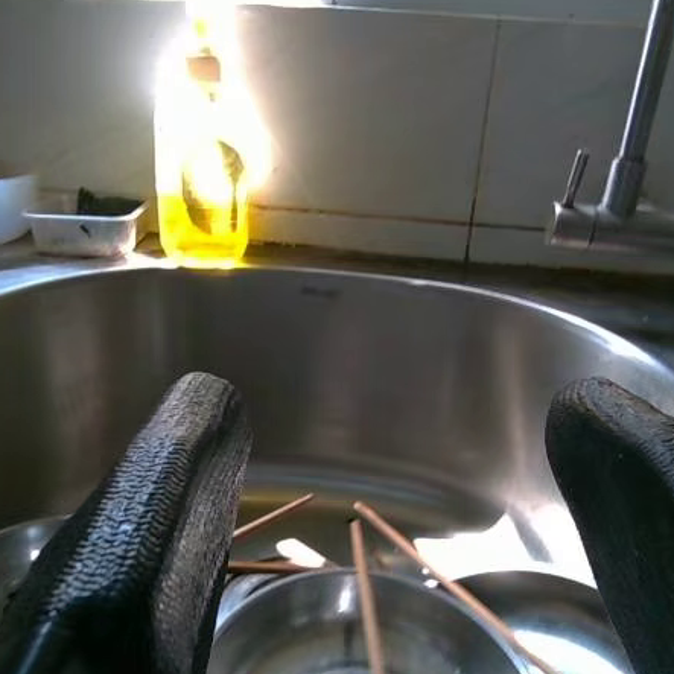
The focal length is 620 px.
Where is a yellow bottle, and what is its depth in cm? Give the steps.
Location: (200, 168)
Edges: (201, 20), (201, 267)
Span in the image = 267 − 20 = 247 px
Physical span ≈ 19.1 cm
Depth = focal length × physical span / span in the image = 620 × 19.1 / 247 = 47.9 cm
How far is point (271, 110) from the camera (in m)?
0.520
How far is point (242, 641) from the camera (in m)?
0.324
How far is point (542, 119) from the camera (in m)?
0.495
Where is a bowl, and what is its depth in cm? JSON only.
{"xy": [288, 659], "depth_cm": 33.1}
